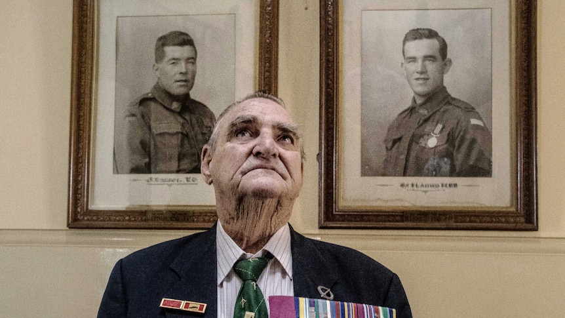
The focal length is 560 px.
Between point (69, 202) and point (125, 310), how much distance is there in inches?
23.9

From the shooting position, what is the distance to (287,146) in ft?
4.98

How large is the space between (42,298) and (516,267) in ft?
5.23

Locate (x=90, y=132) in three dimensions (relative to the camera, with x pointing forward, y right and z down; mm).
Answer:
(1957, -672, -94)

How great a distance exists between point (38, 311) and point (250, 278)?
943 mm

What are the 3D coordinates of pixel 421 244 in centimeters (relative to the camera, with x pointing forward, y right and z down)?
(185, 46, 28)

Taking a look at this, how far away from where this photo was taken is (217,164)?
4.88 ft

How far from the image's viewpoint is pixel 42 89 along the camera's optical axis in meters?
2.01

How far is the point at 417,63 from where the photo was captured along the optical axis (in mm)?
1886

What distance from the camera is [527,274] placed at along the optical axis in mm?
1811

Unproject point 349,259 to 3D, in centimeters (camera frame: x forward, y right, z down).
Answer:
(158, 19, 28)

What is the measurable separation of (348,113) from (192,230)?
2.18ft

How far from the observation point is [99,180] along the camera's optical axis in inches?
76.9

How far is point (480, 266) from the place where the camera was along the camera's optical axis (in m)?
1.82

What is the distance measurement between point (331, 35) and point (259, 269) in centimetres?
89

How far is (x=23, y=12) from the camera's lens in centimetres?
204

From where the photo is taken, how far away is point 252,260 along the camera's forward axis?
1431 millimetres

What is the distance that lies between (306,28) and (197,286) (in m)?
0.99
